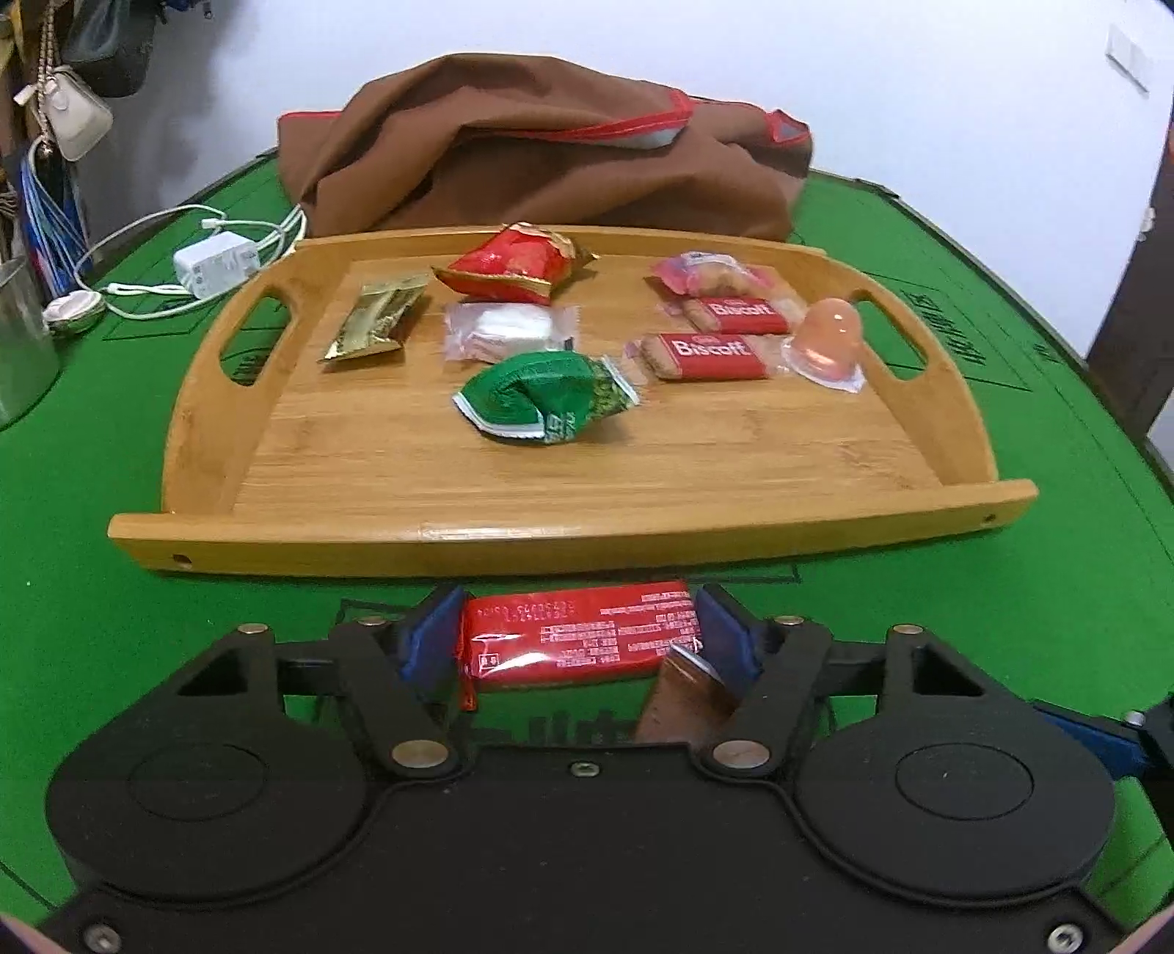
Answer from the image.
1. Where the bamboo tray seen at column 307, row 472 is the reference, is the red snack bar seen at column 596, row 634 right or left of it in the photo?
right
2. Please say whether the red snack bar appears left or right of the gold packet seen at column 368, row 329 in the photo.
right
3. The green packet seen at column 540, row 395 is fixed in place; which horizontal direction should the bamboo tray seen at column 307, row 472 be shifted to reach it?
right
